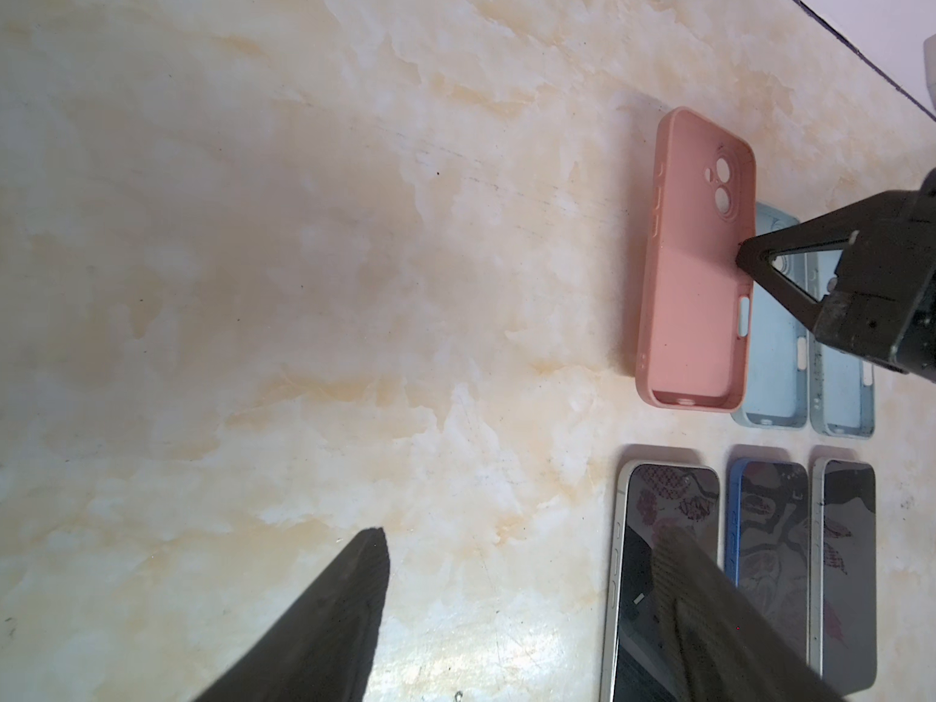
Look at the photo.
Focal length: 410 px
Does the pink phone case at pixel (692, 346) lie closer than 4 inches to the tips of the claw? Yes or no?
No
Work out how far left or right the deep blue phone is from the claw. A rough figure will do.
Right 6 inches
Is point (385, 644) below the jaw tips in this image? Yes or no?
Yes
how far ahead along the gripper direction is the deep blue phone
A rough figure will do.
5 inches
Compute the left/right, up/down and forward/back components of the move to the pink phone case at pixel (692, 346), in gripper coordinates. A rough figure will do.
Right 4 inches; down 1 inch; forward 5 inches
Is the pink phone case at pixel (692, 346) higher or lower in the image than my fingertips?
Higher
